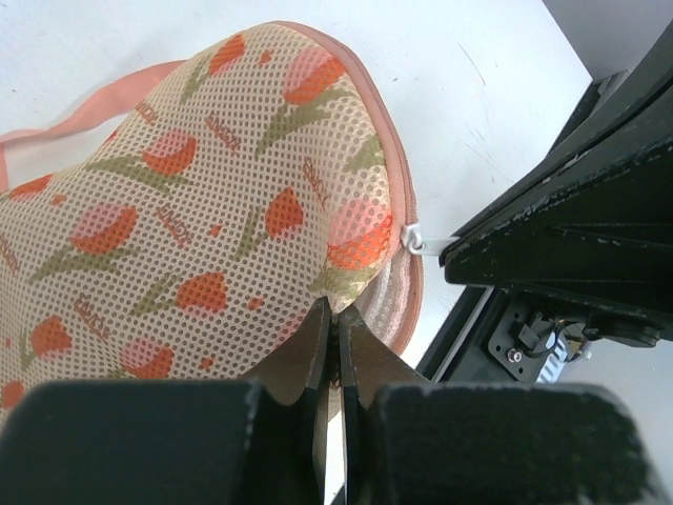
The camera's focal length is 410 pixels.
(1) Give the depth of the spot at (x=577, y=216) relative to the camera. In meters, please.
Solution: 0.121 meters.
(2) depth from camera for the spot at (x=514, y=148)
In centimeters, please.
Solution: 42.9 centimeters.
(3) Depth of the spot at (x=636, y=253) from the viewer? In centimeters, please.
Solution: 12.3 centimeters.
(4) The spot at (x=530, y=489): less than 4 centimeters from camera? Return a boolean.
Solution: True
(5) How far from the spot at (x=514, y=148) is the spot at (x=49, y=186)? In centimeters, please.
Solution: 40.6 centimeters.
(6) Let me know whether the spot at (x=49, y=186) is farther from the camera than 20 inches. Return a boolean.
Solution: False
